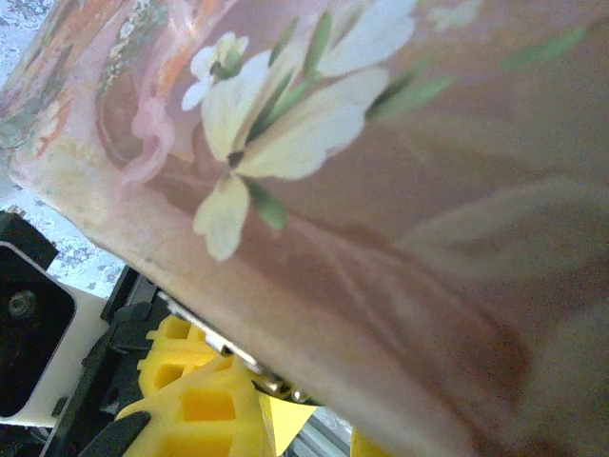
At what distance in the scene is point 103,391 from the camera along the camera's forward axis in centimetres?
14.2

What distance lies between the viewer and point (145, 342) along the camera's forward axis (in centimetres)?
14.2

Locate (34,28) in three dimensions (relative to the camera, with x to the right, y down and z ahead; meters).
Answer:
(-0.357, -0.264, 0.485)

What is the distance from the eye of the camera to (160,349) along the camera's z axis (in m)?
0.136

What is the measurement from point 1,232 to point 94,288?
562mm

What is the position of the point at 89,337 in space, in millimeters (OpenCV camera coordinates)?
(-98, 49, 167)

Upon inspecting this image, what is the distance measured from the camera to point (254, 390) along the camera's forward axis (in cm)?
7.2

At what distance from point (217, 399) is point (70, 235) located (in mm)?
609

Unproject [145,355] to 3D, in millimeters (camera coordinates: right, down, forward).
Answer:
(-63, 49, 144)

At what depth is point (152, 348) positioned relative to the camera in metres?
0.139

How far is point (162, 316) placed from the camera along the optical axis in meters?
0.148

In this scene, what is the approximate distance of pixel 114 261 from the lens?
0.622 metres

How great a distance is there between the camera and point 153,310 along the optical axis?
151 millimetres

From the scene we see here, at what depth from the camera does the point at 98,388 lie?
0.141 meters

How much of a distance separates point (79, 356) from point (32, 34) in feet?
1.700
